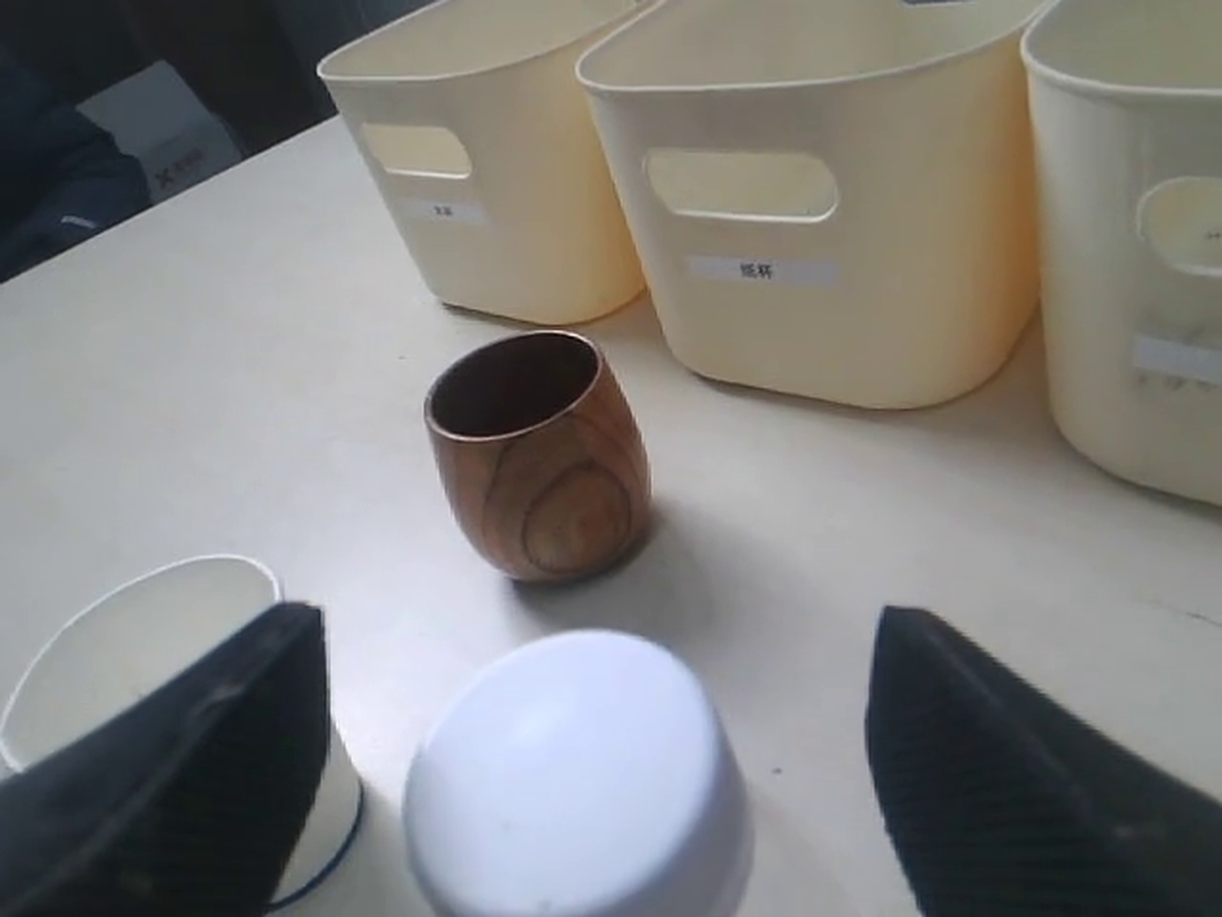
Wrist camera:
Q1. I'm curious, is the wooden cup @ 562,520 narrower than 10 cm?
A1. yes

Q2. Which way, left or right, should the white paper cup @ 159,621 be dragged across the image to reach the wooden cup @ 562,520?
A2. right

